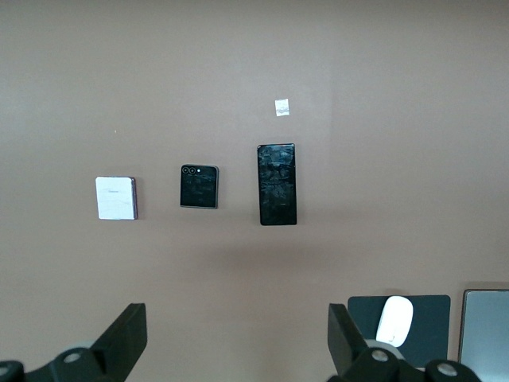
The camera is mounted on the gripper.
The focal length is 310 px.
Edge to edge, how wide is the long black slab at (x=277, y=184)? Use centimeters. It measures about 7.0 centimeters.
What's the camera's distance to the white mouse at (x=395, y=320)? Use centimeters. Somewhere near 61.8 centimeters.
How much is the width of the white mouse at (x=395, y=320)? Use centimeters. Looks like 6.3 centimeters.
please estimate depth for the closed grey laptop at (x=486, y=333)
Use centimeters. The depth is 62.4 centimeters.
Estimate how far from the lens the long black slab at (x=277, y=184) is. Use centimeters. It's about 59.5 centimeters away.
